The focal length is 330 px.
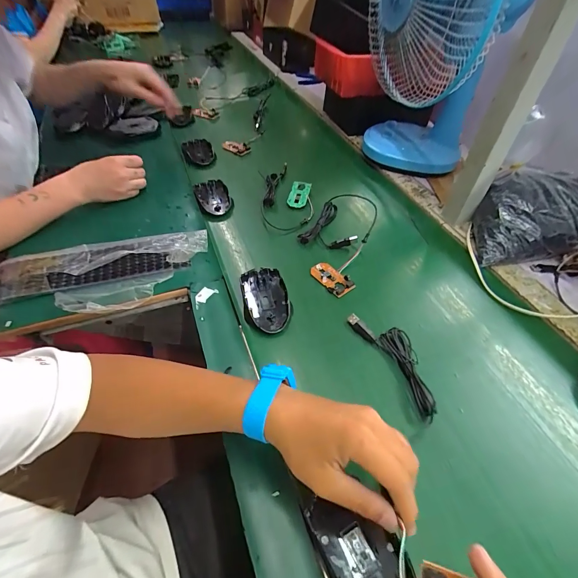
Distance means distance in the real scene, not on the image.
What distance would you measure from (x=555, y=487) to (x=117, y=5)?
5.892 feet

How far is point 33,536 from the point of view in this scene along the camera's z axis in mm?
294

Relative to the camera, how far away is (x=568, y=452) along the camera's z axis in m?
0.346

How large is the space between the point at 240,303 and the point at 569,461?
16.17 inches

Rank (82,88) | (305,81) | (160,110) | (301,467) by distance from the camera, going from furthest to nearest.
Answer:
(305,81), (160,110), (82,88), (301,467)

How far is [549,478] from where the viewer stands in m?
0.343

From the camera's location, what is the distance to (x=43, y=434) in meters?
0.283

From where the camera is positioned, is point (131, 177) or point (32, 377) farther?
point (131, 177)

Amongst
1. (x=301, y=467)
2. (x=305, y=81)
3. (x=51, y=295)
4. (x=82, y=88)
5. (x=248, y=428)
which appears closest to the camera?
(x=301, y=467)

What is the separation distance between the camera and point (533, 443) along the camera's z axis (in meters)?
0.358

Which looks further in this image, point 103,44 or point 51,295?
point 103,44

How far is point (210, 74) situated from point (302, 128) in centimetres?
45.4

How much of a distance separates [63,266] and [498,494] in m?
0.624

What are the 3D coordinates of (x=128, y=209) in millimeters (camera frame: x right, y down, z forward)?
(-293, -145, 599)

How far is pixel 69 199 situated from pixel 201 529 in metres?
0.565

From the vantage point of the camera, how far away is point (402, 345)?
16.58 inches

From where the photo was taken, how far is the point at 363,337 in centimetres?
43.3

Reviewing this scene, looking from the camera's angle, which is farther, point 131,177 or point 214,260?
point 131,177

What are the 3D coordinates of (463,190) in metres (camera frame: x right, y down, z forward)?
(0.295, -0.166, 0.554)

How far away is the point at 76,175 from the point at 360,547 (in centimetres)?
65.6

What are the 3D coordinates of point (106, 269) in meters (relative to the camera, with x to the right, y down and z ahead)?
(-0.268, -0.029, 0.482)

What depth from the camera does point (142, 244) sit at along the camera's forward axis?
1.666 feet

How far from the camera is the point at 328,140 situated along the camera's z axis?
931 millimetres
